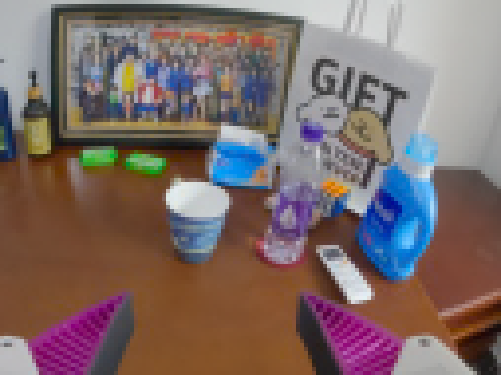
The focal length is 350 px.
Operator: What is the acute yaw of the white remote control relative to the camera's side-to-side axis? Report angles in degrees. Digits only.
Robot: 76
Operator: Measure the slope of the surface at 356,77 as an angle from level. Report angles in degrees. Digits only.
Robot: 90
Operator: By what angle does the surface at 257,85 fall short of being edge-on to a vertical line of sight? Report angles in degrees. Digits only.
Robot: 11
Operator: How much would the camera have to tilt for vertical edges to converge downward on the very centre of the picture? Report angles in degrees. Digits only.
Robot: 57
